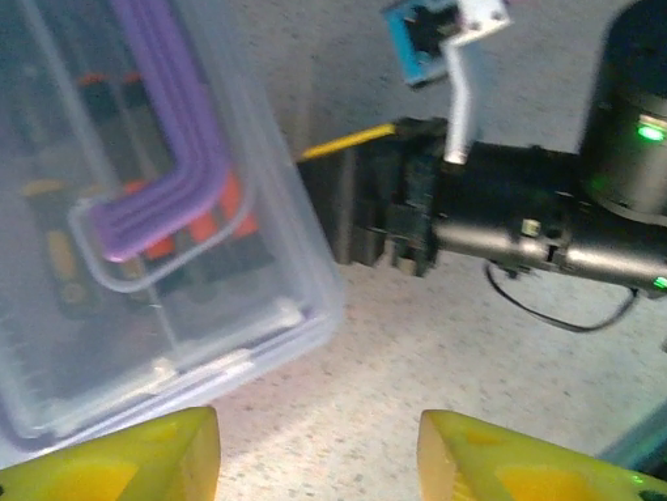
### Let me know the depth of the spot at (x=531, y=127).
39.0cm

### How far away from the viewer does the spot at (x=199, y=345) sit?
20.7cm

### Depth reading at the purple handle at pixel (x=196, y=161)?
18.3cm

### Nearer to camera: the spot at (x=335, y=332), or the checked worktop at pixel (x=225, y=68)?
Checked worktop not visible

